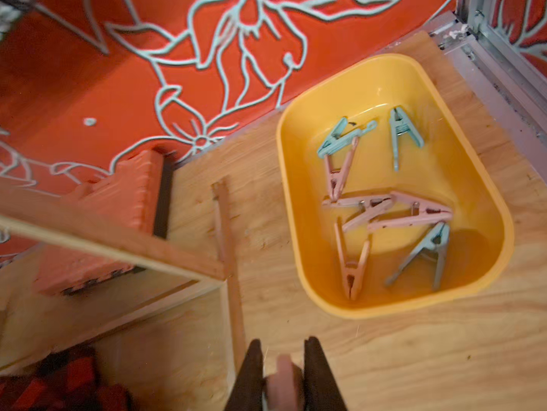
In this photo, of the surface at [331, 229] and the surface at [382, 278], the one closer to the camera is the surface at [382, 278].
Of the surface at [443, 13] and the surface at [384, 207], the one sitting further away is the surface at [443, 13].
The range from the camera to the surface at [242, 105] is 44.6 cm.
The Euclidean distance from the surface at [331, 229] to the surface at [384, 207] measures 6.2 cm.
